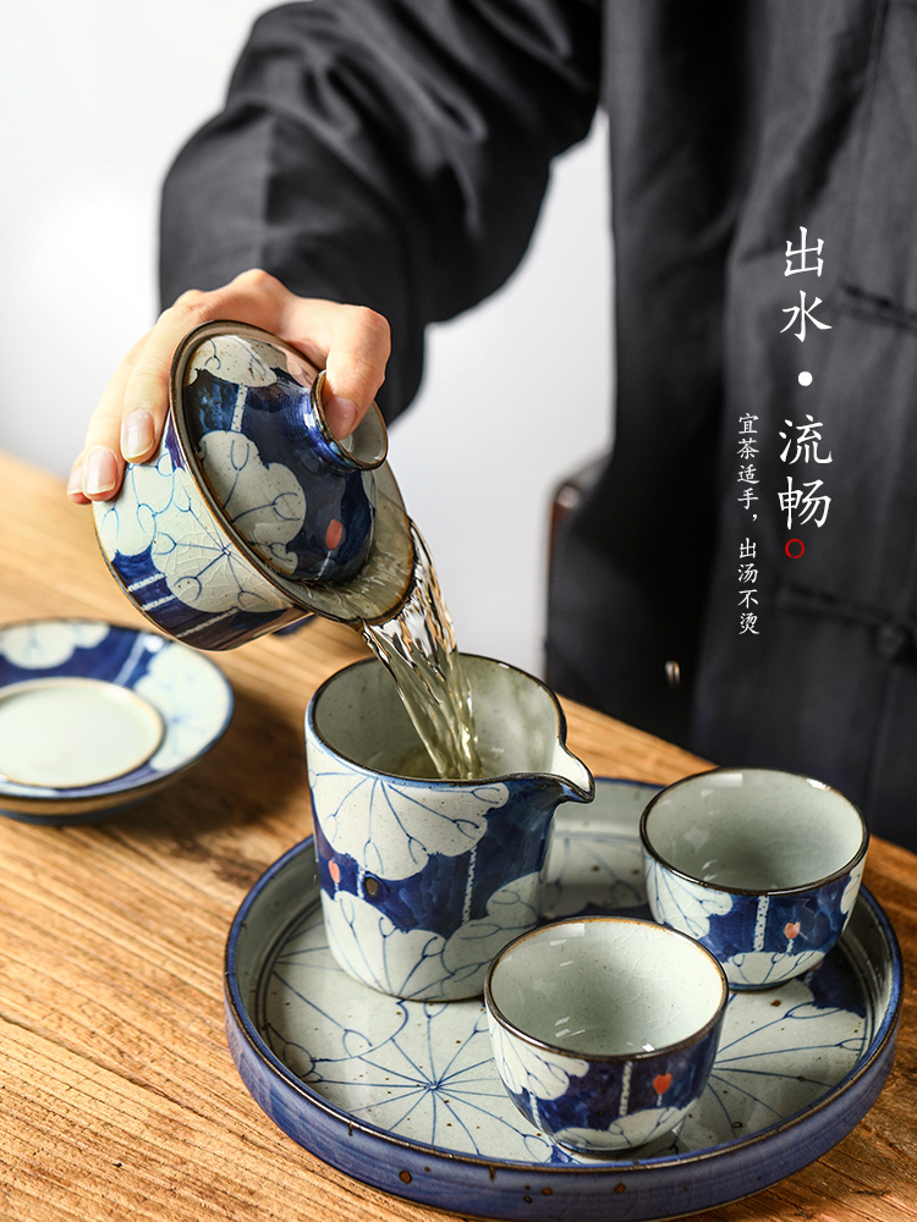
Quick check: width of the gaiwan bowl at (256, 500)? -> 3.5 inches
